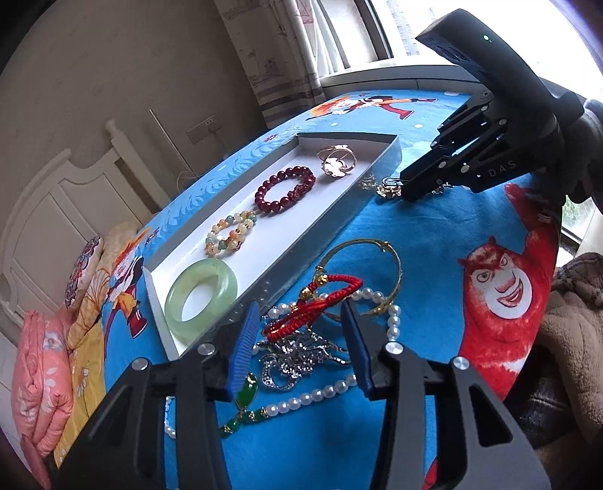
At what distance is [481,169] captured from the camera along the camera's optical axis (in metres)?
0.105

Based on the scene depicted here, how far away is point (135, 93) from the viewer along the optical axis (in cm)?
71.8

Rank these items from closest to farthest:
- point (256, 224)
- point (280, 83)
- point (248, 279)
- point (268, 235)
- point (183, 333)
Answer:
1. point (183, 333)
2. point (248, 279)
3. point (268, 235)
4. point (256, 224)
5. point (280, 83)

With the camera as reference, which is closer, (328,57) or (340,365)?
(340,365)

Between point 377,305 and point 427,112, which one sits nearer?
point 377,305

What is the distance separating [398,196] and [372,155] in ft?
0.288

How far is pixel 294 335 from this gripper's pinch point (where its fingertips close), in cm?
1.7

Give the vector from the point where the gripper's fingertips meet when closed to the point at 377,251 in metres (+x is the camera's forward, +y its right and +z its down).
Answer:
(0.036, 0.058, -0.033)

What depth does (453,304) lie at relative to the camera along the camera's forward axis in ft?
0.381

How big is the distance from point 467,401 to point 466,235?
5.26 inches

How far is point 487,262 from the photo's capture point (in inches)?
4.75

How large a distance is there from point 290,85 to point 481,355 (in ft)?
3.401

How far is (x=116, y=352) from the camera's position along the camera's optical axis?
0.663 ft

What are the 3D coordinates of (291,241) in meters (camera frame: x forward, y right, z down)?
(0.210, -0.008, -0.007)

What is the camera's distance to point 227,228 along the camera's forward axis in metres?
0.270

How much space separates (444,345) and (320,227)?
11.8 centimetres

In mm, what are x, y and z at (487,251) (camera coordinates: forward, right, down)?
(125, 132, 3)

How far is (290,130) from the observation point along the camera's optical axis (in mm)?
472

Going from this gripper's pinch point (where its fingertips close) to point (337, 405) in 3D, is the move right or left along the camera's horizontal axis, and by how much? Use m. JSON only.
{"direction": "right", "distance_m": 0.020}

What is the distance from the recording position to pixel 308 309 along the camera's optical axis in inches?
4.65

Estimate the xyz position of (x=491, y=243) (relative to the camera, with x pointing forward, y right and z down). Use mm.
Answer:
(127, 138, -4)

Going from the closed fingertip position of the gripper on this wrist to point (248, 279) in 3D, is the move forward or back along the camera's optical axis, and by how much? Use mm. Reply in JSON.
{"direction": "forward", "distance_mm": 65}

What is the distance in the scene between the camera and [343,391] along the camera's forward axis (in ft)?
0.358

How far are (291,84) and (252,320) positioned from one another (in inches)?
39.21

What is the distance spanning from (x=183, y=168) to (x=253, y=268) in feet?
3.555

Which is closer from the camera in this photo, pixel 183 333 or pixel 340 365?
pixel 340 365

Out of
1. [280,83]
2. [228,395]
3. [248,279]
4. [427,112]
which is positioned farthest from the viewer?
[280,83]
